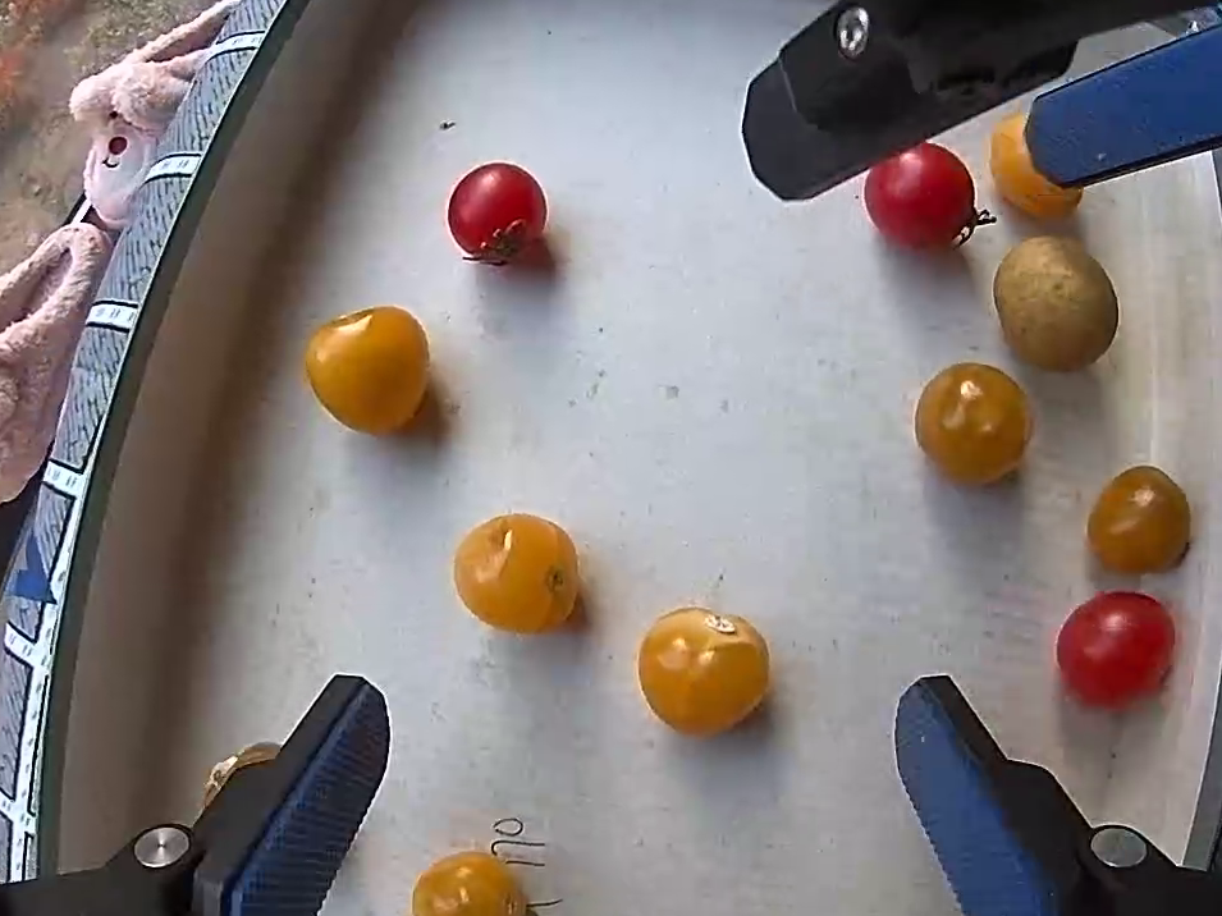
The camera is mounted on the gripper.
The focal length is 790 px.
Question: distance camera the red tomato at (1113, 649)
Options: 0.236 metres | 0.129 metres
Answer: 0.129 metres

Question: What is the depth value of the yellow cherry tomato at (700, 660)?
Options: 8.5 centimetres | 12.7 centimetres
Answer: 12.7 centimetres

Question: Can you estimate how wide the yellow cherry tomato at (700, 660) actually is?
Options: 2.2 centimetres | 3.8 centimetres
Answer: 2.2 centimetres

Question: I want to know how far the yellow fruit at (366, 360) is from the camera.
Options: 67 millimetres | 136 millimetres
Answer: 136 millimetres

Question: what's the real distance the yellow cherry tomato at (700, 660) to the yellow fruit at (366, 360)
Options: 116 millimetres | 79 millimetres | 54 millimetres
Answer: 79 millimetres

